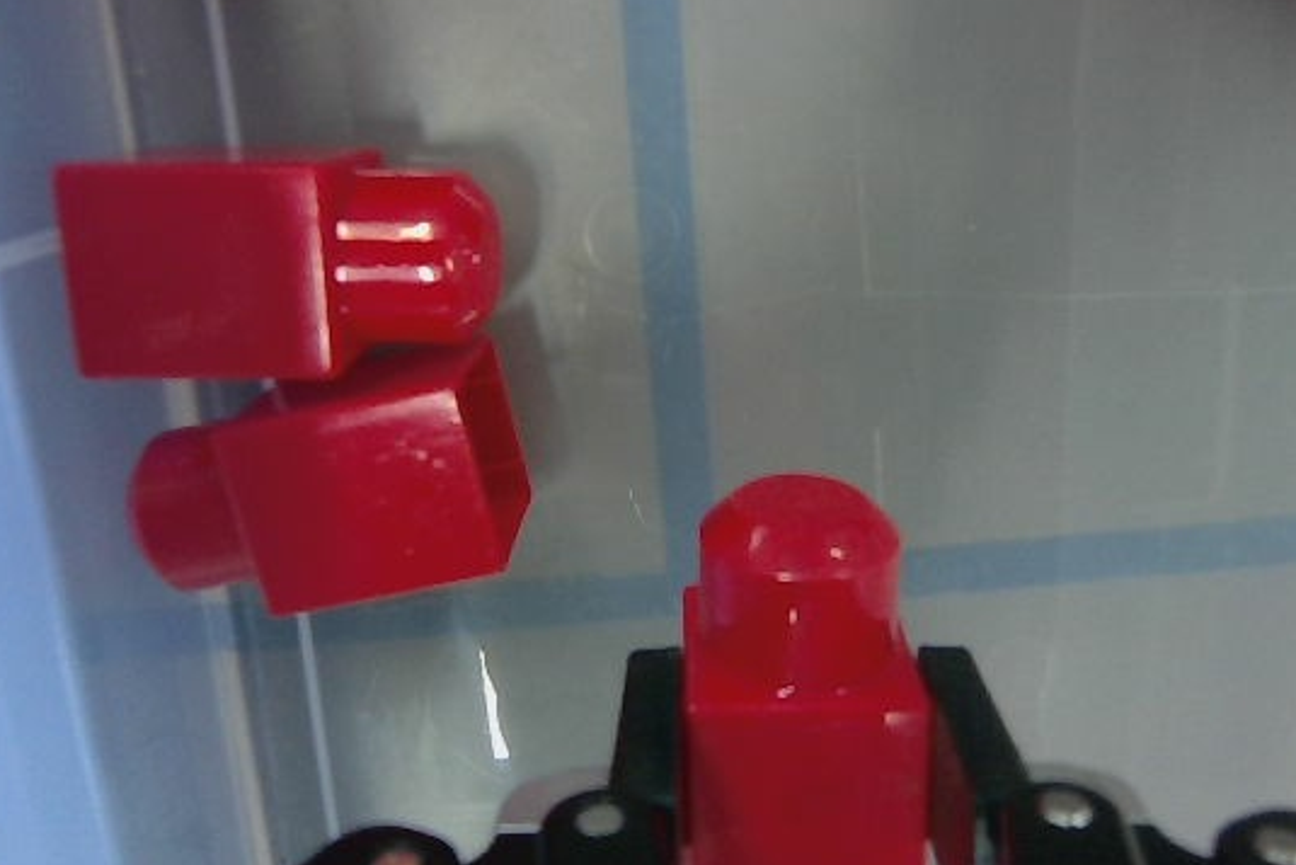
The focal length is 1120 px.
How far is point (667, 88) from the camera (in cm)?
19.0
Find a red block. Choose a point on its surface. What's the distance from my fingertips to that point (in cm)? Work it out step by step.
Where the fingertips would meet: pixel (798, 717), depth: about 16.0 cm
Red block: pixel (805, 691), depth: about 13.8 cm
Forward = object depth - fingertip depth = 13.8 - 16.0 = -2.2 cm
Right of the fingertips: about -0.1 cm
Down from the fingertips: about -1.1 cm
Total distance = sqrt(forward^2 + right^2 + down^2) = sqrt((-2.2)^2 + (-0.1)^2 + (-1.1)^2) = 2.5 cm
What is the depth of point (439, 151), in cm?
19.1
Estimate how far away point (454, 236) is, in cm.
16.4
